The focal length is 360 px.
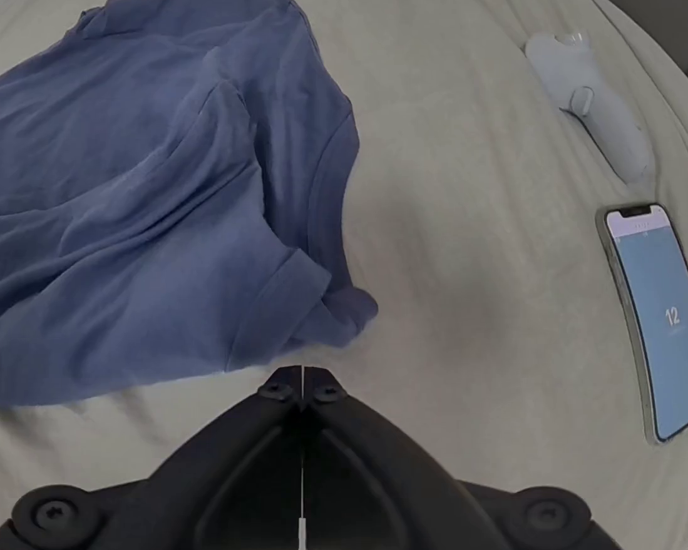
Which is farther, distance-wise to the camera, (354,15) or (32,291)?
(354,15)

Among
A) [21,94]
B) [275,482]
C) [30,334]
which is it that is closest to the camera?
[275,482]

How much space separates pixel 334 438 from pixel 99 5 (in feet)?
1.651

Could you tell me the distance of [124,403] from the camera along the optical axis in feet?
0.466

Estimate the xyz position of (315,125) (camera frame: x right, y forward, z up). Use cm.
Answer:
(-1.6, 19.2, 8.6)

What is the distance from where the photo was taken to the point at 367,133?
19.7 centimetres

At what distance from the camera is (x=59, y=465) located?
126mm

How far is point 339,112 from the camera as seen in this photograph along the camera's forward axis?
0.200 meters

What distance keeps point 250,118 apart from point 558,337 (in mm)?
206

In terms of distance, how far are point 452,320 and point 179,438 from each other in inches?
5.32

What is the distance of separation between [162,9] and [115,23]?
46 mm

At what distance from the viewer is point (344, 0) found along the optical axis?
0.249 meters

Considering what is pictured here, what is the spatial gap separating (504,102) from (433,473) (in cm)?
22.7

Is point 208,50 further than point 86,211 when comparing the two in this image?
Yes

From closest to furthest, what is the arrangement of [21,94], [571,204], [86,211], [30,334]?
[30,334] < [86,211] < [571,204] < [21,94]

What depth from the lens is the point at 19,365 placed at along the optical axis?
13.6 centimetres

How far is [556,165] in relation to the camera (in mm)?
193

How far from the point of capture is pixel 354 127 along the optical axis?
0.648ft

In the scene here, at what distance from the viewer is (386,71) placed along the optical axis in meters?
0.215

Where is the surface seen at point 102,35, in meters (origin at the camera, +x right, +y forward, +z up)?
(-0.214, 0.216, 0.208)

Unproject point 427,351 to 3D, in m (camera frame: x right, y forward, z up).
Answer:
(0.038, 0.158, -0.035)

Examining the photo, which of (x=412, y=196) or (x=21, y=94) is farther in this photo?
(x=21, y=94)

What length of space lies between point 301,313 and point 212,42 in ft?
0.716
